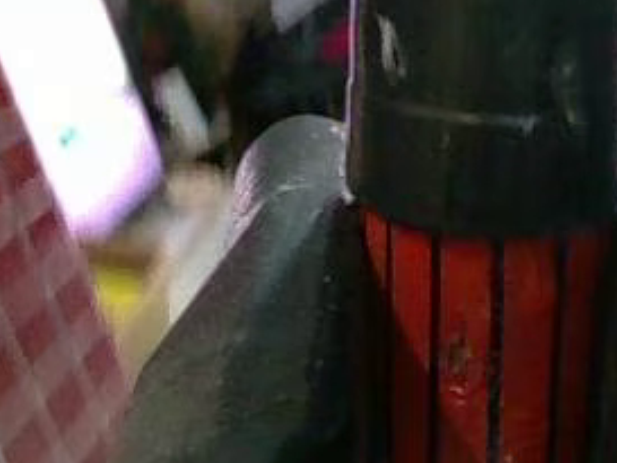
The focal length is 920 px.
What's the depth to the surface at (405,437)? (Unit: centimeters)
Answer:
7.8
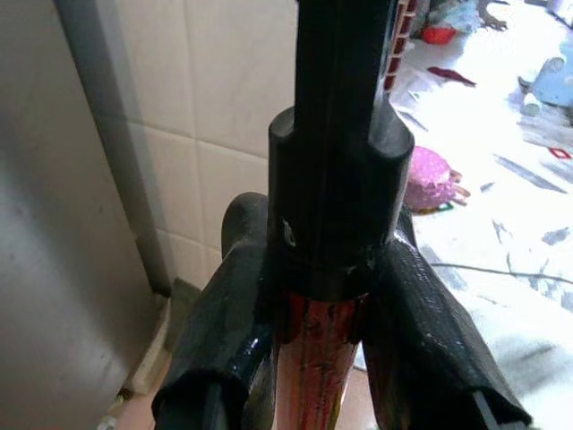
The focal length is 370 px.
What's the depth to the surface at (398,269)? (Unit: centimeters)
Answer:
7.0
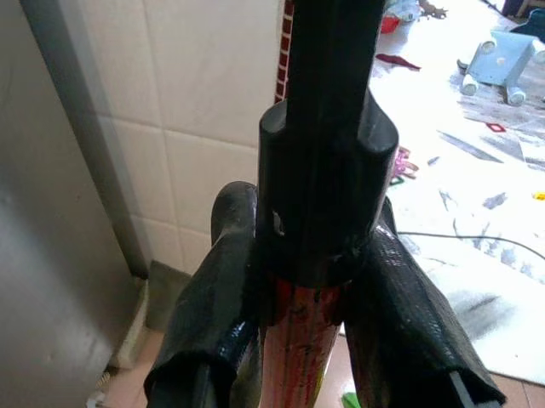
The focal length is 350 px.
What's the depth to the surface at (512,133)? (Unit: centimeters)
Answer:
160.8
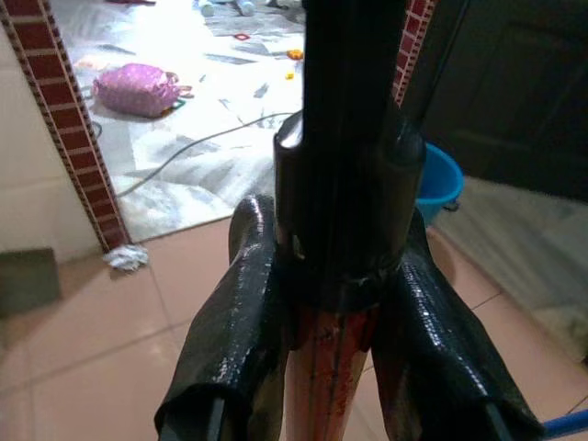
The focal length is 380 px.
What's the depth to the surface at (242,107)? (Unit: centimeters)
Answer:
155.2
